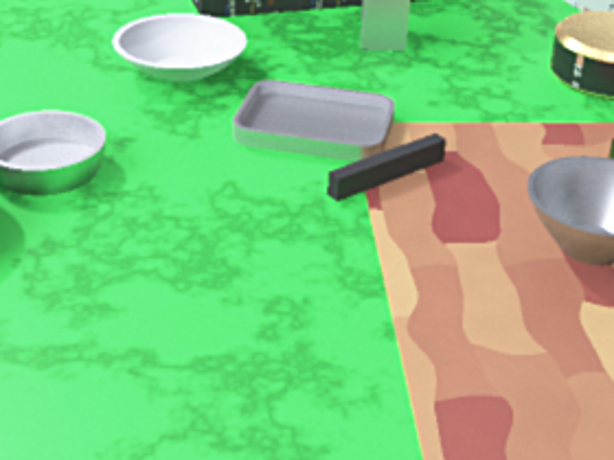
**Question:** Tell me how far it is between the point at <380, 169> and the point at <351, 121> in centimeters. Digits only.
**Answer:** 7.5

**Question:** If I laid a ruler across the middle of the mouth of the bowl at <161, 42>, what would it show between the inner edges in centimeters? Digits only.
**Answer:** 8.2

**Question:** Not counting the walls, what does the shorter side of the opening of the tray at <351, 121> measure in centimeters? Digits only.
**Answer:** 6.6

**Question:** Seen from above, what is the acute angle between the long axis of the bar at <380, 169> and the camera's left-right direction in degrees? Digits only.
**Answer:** 37

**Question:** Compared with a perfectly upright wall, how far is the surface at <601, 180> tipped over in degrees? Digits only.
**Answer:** 31

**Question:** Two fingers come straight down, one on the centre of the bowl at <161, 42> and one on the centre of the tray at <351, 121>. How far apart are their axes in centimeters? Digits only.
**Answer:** 12.1

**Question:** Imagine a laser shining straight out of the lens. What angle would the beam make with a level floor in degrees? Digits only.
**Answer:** 34

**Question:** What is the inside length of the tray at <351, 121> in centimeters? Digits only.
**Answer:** 8.8

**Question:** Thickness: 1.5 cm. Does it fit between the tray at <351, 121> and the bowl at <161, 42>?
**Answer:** Yes.

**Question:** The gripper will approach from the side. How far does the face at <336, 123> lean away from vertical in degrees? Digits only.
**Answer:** 90

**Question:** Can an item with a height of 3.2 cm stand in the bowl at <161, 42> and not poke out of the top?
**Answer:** No.

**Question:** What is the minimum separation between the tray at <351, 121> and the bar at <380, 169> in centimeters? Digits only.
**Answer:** 1.5

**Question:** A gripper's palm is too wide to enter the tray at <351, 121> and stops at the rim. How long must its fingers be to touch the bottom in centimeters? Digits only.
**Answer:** 0.8

